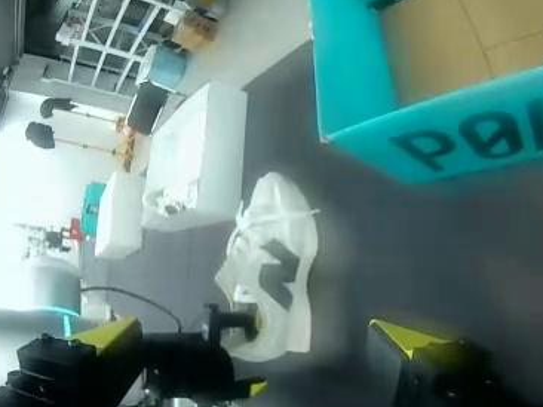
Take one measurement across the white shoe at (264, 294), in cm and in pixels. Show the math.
Actual size ≈ 27.7 cm
Edges: (259, 362), (274, 172)
Size in pixels = √((274 - 259)² + (362 - 172)²) = 191 px
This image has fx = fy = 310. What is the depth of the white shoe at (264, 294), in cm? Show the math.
Distance = focal length × actual size / size in pixels = 310 × 27.7 / 191 = 45.0 cm
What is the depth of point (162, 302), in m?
0.919
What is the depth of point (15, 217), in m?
3.403
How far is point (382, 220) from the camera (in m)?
0.370
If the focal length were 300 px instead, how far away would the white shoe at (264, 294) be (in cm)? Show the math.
Distance = focal length × actual size / size in pixels = 300 × 27.7 / 191 = 43.5 cm
